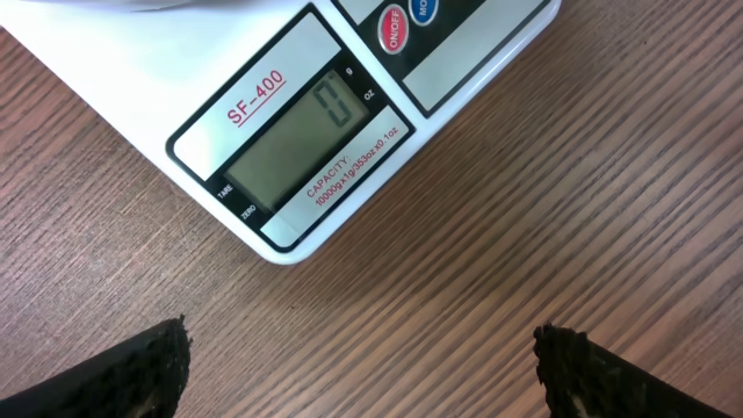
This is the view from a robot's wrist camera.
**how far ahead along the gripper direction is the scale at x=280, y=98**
Around 5.9 cm forward.

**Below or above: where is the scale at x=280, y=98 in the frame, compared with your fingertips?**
The scale at x=280, y=98 appears above the fingertips in the frame.

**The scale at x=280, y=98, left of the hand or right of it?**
Left, that's it.

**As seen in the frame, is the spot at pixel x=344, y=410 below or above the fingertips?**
In the frame, the spot at pixel x=344, y=410 is below the fingertips.

